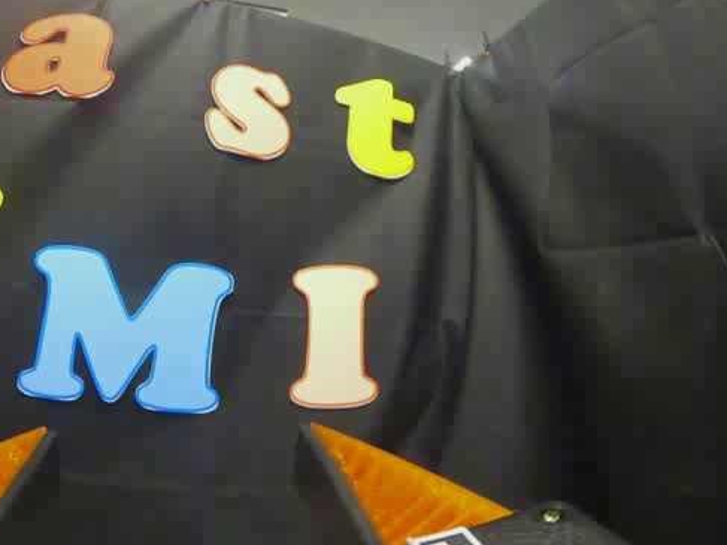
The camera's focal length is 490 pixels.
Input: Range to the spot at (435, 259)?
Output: Approx. 116.9 centimeters
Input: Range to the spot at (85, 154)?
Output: Approx. 81.3 centimeters
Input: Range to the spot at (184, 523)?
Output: Approx. 77.3 centimeters
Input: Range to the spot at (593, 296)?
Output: Approx. 83.5 centimeters
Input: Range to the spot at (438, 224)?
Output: Approx. 118.9 centimeters
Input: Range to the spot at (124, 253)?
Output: Approx. 81.6 centimeters
